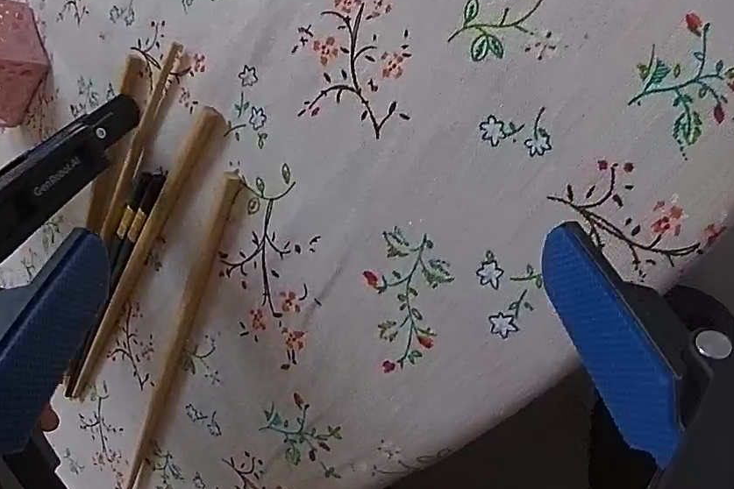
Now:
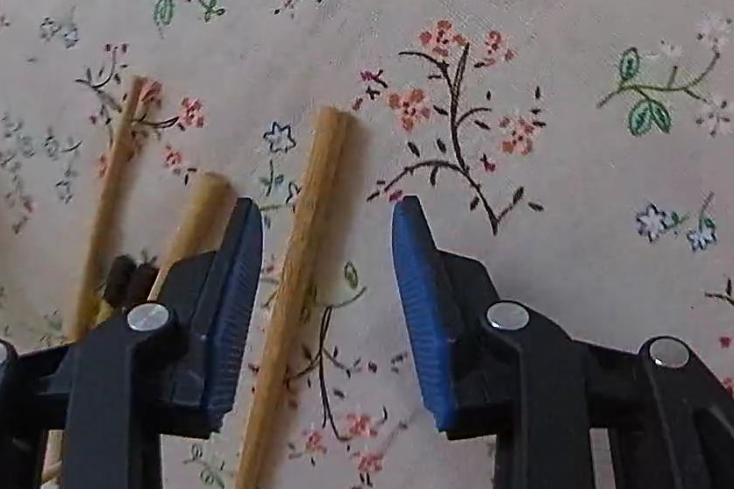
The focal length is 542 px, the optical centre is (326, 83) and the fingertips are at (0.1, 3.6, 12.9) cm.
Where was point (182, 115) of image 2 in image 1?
[193, 65]
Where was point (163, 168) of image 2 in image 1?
[179, 104]
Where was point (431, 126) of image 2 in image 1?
[338, 61]
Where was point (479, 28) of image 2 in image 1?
out of view
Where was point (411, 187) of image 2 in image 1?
[325, 105]
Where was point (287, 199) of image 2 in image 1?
[250, 119]
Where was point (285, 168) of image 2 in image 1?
[250, 97]
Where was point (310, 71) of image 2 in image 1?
[269, 29]
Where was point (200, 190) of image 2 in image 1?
[198, 118]
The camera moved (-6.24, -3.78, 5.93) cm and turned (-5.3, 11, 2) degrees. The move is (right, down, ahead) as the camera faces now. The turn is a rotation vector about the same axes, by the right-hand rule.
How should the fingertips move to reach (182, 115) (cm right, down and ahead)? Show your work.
In image 1: (193, 65)
Lens distortion: small
Without the rotation = (193, 65) rotated by (5.3, -11, -2) degrees = (73, 18)
Disparity in x = 73 - 182 = -109 px
Pixels from centre = 73 - 326 = -253 px
Depth = (focal length * move right - pixels from centre * move ahead) / disparity = (542 * (-6.24) - (-253) * 5.93) / (-109) = (-3382.08 - (-1500.29)) / (-109) = -1881.79 / (-109) = 17.3 cm
Right of the camera = (x - centre x) * depth / focal length = (182 - 326) * 17.3 / 542 = -4.6 cm
Down from the camera = (y - centre y) * depth / focal length = (115 - 83) * 17.3 / 542 = 1.0 cm
From the fingertips = (right, down, depth) - fingertips = (-4.6, 1.0, 17.3) - (0.1, 3.6, 12.9) = (-4.7, -2.6, 4.4) cm
If I closed now, would that point be between the fingertips? no
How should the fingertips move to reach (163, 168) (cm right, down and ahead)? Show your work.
In image 1: (179, 104)
Lens distortion: small
Without the rotation = (179, 104) rotated by (5.3, -11, -2) degrees = (60, 61)
Disparity in y = 61 - 168 = -107 px
Pixels from centre = 61 - 83 = -22 px
Depth = (focal length * move down - pixels from centre * move ahead) / disparity = (542 * (-3.78) - (-22) * 5.93) / (-107) = (-2048.76 - (-130.46)) / (-107) = -1918.3 / (-107) = 17.9 cm
Right of the camera ~ -5.6 cm
Down from the camera ~ 2.9 cm
From the fingertips = (right, down, depth) - fingertips = (-5.6, 2.9, 17.9) - (0.1, 3.6, 12.9) = (-5.7, -0.7, 5.0) cm
If I closed now, would that point be between the fingertips? no
